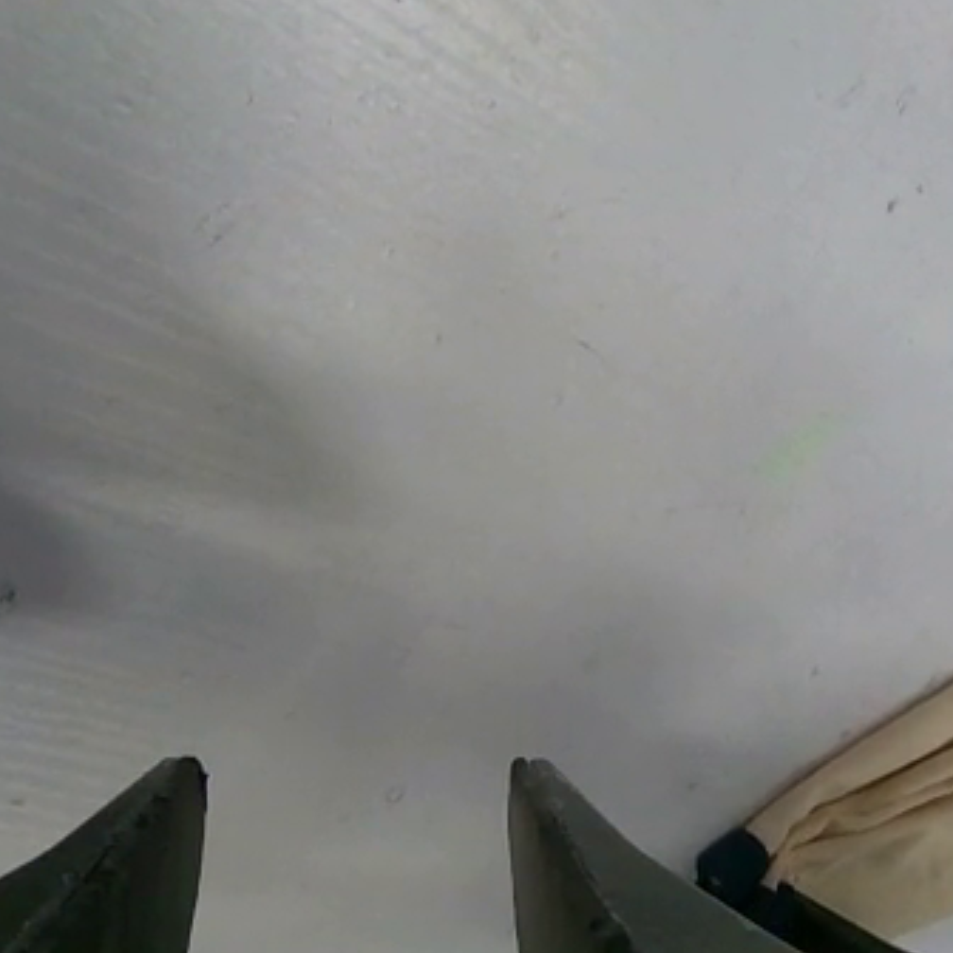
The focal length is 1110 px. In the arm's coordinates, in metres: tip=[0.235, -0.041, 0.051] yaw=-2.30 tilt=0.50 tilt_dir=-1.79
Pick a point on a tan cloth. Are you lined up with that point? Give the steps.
Tan cloth: at (892, 835)
Going straight down, the gripper lands at: (256, 602)
Error right in the picture ≈ 0.175 m
Error up in the picture ≈ -0.128 m
Picture right, in the arm's axes = (cos(yaw), sin(yaw)) = (cos(-2.30), sin(-2.30)) = (-0.666, -0.746)
Picture up, in the arm's axes = (-sin(yaw), cos(yaw)) = (0.746, -0.666)
Move = error right × picture right + error up × picture up = 0.175 × (-0.666, -0.746) + (-0.128) × (0.746, -0.666) = (-0.212, -0.045) m
Goal = tip + move = (0.235, -0.041) + (-0.212, -0.045) = (0.023, -0.086) m
Distance to move = √((-0.212)² + (-0.045)²) = 0.217 m
Lined up (within 0.02 m)? 0.217 ≥ 0.02, so no
